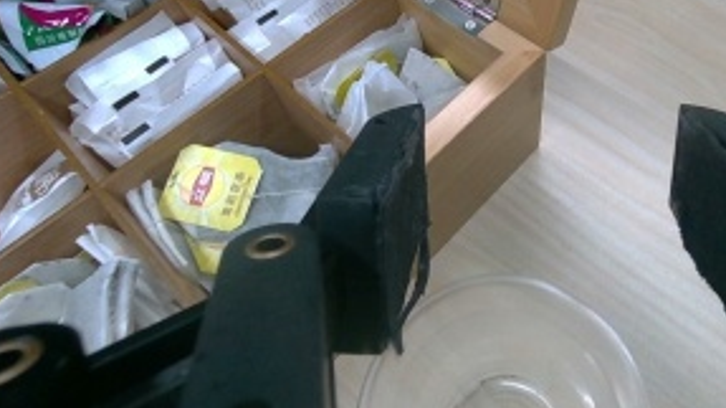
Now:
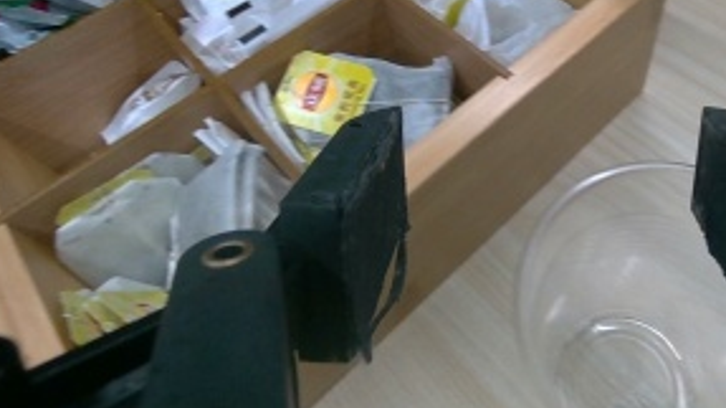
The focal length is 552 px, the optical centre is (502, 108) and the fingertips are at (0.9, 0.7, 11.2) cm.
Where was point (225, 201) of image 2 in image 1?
[98, 322]
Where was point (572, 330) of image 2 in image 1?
[462, 393]
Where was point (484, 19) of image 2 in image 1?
[364, 108]
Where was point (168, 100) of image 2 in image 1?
[53, 199]
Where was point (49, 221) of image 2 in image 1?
out of view
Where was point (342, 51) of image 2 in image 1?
[232, 140]
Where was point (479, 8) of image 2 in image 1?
[359, 97]
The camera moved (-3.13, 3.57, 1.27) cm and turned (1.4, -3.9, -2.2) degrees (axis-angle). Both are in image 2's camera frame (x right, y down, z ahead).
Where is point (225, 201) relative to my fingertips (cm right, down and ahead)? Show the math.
Same point in image 1: (98, 322)
Lens distortion: small
Without the rotation = (98, 322) rotated by (-1.4, 3.9, 2.2) degrees = (142, 313)
Parallax in y = 313 - 201 = 112 px
Pixels from centre = 313 - 108 = 205 px
Depth = (focal length × move down - pixels from centre × move ahead) / parallax = (552 × 3.57 - 205 × 1.27) / 112 = (1970.64 - 260.35) / 112 = 1710.29 / 112 = 15.3 cm
Right of the camera = (x - centre x) × depth / focal length = (225 - 502) × 15.3 / 552 = -7.7 cm
Down from the camera = (y - centre y) × depth / focal length = (201 - 108) × 15.3 / 552 = 2.6 cm
Offset = (right, down, depth) - fingertips = (-7.7, 2.6, 15.3) - (0.9, 0.7, 11.2) = (-8.6, 1.9, 4.1) cm
If I closed now, would that point be between the fingertips? no
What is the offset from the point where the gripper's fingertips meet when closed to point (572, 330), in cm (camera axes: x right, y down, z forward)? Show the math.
Same point in image 1: (462, 393)
Lens distortion: small
Without the rotation = (462, 393) rotated by (-1.4, 3.9, 2.2) degrees = (488, 408)
Parallax in x = 488 - 572 = -84 px
Pixels from centre = 488 - 502 = -14 px
Depth = (focal length × move right - pixels from centre × move ahead) / parallax = (552 × (-3.13) - (-14) × 1.27) / (-84) = (-1727.76 - (-17.78)) / (-84) = -1709.98 / (-84) = 20.4 cm
Right of the camera = (x - centre x) × depth / focal length = (572 - 502) × 20.4 / 552 = 2.6 cm
Down from the camera = (y - centre y) × depth / focal length = (330 - 108) × 20.4 / 552 = 8.2 cm
Offset = (right, down, depth) - fingertips = (2.6, 8.2, 20.4) - (0.9, 0.7, 11.2) = (1.7, 7.5, 9.2) cm
If I closed now, would that point be between the fingertips? no
